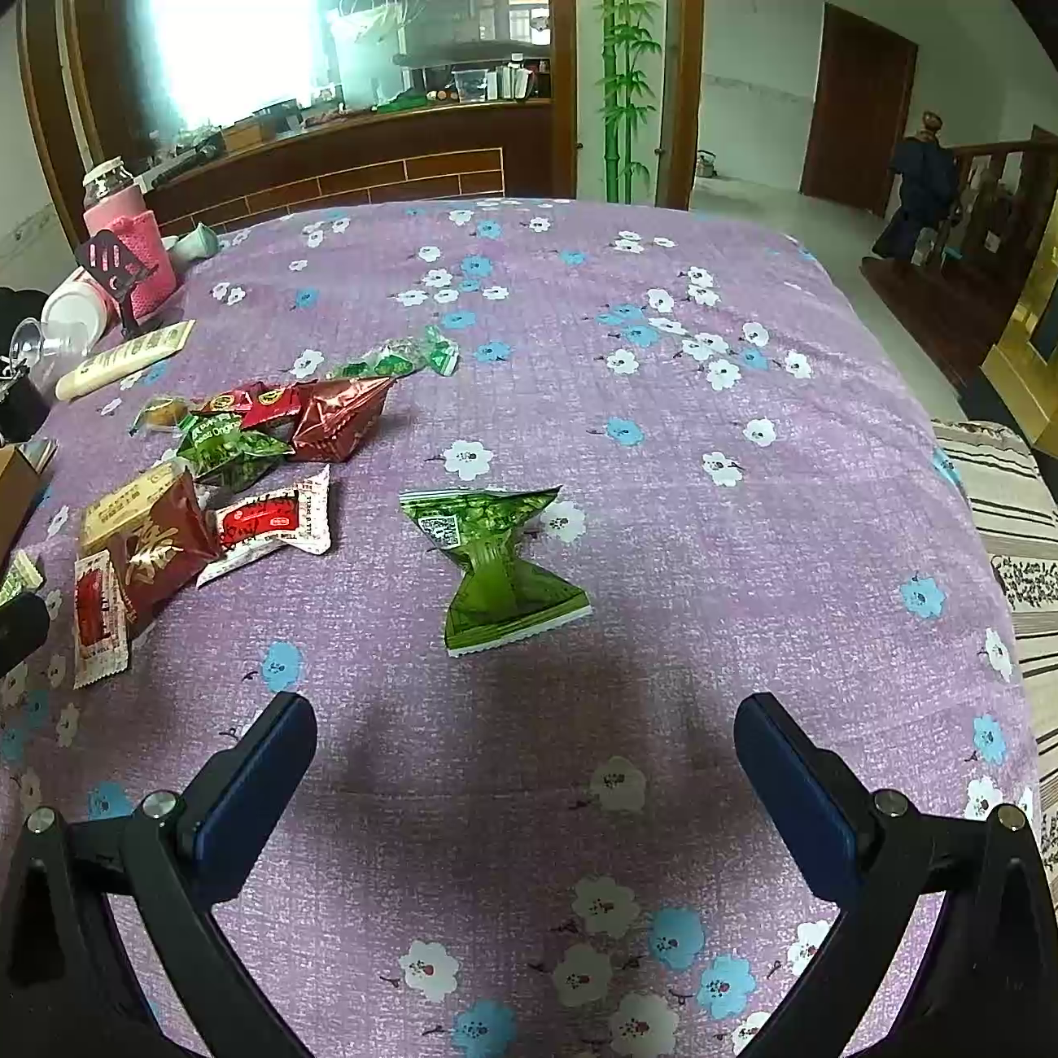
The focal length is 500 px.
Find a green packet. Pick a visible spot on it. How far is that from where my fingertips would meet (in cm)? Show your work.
Where the fingertips would meet: pixel (528, 687), depth ≈ 12.9 cm
Green packet: pixel (505, 601), depth ≈ 16.2 cm
Ahead = object depth − fingertip depth = 16.2 − 12.9 = 3.3 cm
Right of the fingertips ≈ -0.7 cm
Down from the fingertips ≈ -2.0 cm
Total distance = √(ahead² + right² + down²) = √(3.3² + (-0.7)² + (-2.0)²) = 3.9 cm
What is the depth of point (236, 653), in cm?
16.9
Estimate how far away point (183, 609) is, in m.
0.18
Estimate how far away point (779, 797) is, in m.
0.08
